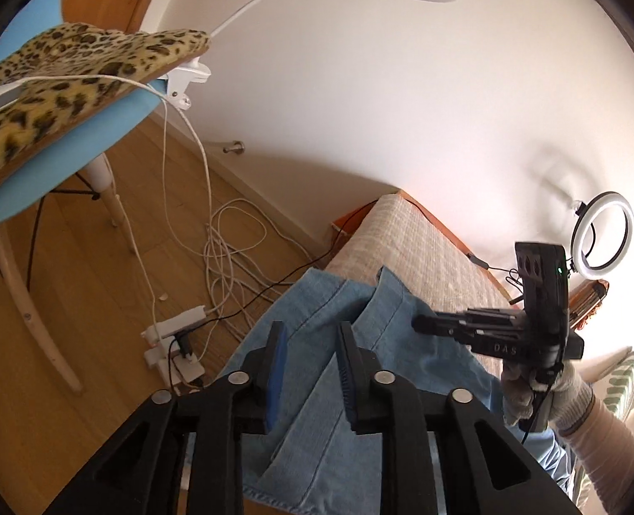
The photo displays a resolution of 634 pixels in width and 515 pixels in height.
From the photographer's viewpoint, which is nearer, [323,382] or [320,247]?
[323,382]

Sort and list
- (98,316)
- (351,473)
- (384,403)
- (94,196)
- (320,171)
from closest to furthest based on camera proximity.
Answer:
(384,403) → (351,473) → (94,196) → (98,316) → (320,171)

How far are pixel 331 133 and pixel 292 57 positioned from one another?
0.849 ft

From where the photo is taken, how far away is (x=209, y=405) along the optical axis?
0.060 m

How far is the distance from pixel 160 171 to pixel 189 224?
269mm

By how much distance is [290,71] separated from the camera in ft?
1.900

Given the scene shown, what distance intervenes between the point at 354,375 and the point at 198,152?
3.345 ft

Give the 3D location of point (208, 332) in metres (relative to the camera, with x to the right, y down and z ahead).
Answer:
(-0.233, 0.159, 0.500)

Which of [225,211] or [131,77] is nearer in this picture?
[131,77]

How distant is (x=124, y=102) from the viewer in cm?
17.6

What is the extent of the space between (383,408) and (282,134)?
0.758 meters

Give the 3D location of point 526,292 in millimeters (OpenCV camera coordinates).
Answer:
(171, 27, 157)

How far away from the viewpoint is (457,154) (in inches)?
20.51

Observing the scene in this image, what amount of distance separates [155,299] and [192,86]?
78.1 centimetres

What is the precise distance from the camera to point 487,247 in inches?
22.97

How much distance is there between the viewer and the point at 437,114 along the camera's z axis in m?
0.495

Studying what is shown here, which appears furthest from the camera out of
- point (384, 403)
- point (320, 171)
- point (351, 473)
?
point (320, 171)

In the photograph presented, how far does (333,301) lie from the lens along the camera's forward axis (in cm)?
19.9

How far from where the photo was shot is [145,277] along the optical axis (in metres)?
0.490

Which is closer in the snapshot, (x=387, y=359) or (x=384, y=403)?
(x=384, y=403)

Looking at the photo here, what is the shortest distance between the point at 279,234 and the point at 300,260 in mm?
115

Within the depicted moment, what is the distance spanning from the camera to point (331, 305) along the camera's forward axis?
19.8 cm

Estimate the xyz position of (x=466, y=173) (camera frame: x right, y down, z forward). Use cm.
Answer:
(36.6, -20.8, 53.1)
